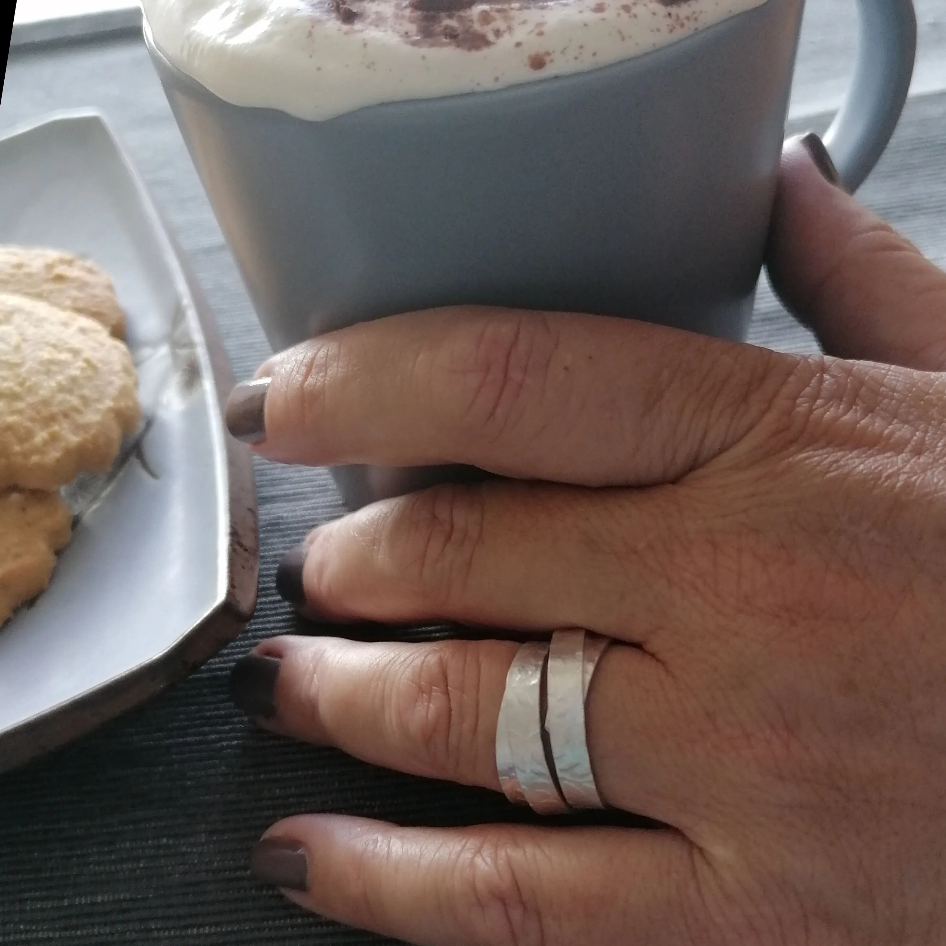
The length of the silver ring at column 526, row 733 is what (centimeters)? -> 2.1 centimetres
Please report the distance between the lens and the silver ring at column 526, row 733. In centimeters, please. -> 18.7 centimetres
